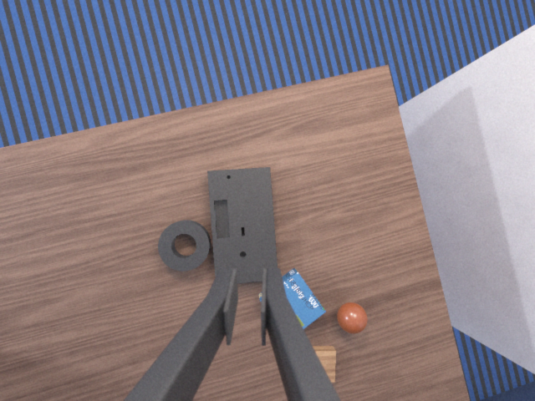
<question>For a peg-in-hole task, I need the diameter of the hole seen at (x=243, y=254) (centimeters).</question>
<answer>0.8</answer>
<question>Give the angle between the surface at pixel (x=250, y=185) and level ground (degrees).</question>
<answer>0</answer>
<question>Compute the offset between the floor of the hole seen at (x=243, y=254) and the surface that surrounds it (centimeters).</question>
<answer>0.8</answer>
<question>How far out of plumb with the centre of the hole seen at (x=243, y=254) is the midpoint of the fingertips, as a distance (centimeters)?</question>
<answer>3.4</answer>
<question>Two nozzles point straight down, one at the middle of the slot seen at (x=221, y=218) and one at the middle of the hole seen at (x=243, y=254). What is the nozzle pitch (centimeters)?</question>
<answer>5.4</answer>
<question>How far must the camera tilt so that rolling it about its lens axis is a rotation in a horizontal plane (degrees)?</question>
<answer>6</answer>
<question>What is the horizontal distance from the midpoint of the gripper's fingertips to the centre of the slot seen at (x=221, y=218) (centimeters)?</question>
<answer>3.1</answer>
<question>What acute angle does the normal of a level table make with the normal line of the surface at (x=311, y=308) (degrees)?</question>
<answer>0</answer>
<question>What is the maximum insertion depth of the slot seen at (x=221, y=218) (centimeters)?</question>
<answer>0.7</answer>
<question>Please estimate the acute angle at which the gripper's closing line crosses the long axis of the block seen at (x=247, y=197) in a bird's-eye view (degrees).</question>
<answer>86</answer>
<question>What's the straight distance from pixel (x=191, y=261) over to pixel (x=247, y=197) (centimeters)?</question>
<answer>11.1</answer>
